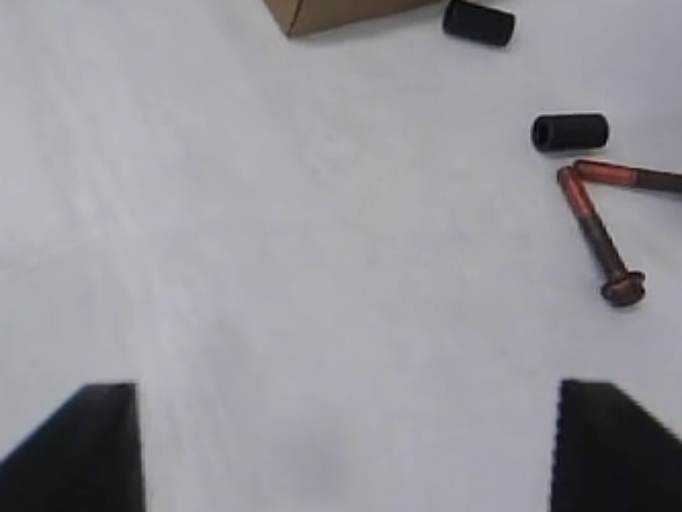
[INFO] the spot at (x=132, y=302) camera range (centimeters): 39.7
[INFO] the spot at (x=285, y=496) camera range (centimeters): 37.7
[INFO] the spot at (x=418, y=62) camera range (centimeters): 49.9
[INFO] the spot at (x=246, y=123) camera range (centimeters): 45.2
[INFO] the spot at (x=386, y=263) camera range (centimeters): 43.7
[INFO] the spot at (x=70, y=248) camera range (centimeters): 40.1
